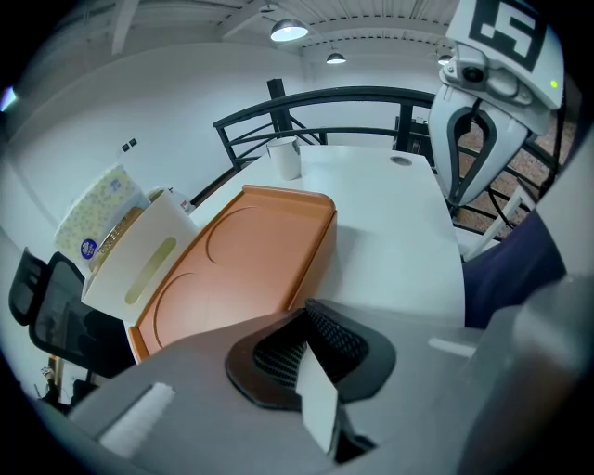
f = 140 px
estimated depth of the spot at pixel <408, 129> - 38.1 cm
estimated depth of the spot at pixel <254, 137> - 80.8 cm
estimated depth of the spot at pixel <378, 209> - 20.9 cm
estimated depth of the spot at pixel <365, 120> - 142.1 cm
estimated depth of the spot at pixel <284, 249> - 11.4 cm
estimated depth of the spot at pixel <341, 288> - 14.3 cm
